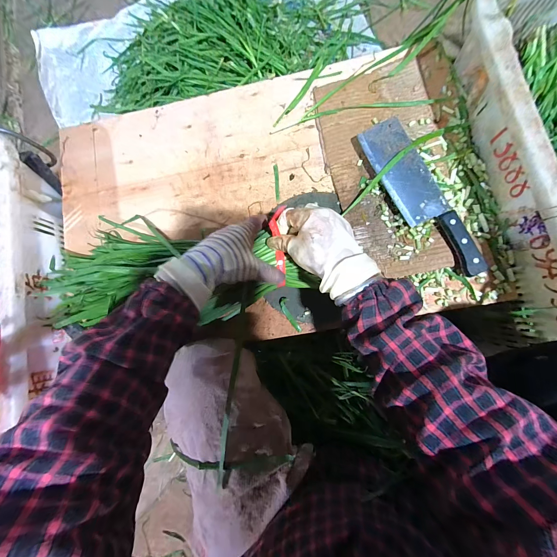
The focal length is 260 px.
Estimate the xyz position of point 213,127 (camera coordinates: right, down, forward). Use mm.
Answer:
(-117, -271, 461)

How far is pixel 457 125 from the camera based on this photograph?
0.412 metres

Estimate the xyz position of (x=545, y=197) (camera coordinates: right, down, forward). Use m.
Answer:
(0.313, -0.095, 0.301)

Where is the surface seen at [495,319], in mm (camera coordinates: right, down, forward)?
(376, 70, 445)

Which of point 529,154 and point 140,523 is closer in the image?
point 529,154

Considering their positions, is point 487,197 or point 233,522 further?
point 487,197

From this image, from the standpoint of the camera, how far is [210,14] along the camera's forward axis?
1.891ft

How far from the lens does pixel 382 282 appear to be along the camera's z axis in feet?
0.862

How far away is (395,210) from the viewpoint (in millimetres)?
402

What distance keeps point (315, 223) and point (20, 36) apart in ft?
4.140

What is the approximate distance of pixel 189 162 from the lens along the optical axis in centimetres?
46.3

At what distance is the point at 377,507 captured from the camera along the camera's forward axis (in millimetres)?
281

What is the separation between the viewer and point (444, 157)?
0.402 m

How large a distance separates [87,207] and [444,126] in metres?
0.632

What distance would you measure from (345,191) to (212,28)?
0.504m

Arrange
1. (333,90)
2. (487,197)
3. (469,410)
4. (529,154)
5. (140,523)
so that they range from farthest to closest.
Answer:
(140,523) > (333,90) > (487,197) > (529,154) > (469,410)

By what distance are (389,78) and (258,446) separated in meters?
0.607

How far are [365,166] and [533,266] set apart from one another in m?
0.277

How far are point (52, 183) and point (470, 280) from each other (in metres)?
0.740

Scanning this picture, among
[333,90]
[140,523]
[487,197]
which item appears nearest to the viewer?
[487,197]

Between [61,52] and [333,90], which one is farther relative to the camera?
[61,52]

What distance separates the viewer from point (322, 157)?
436 mm

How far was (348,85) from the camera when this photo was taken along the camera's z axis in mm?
438
